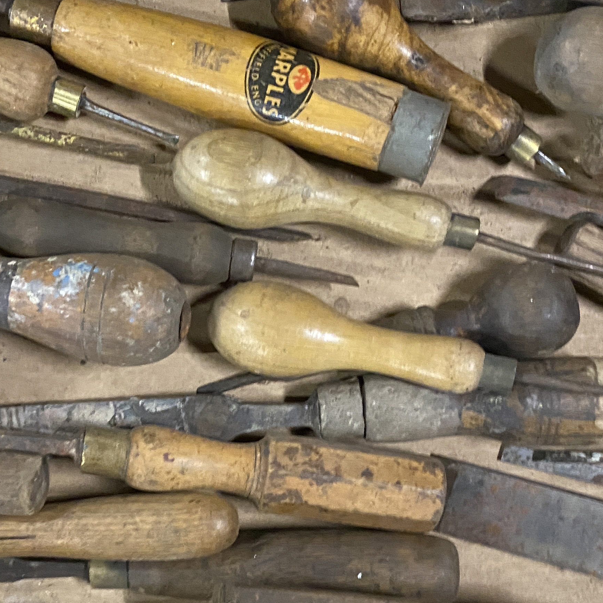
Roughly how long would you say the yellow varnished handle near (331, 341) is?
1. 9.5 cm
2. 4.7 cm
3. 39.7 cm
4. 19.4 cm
1
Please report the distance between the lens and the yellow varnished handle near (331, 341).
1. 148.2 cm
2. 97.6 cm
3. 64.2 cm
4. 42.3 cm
4
